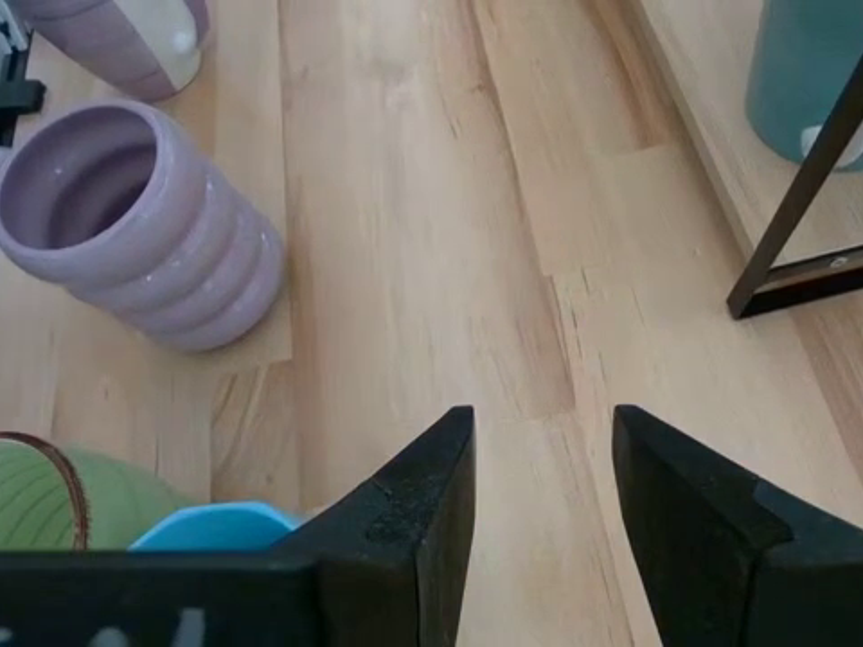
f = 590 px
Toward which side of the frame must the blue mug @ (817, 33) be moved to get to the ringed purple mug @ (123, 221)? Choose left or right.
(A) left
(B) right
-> (A)
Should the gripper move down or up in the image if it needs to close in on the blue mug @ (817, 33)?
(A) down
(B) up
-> (B)
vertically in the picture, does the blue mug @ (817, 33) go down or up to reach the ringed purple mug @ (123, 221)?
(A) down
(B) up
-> (A)
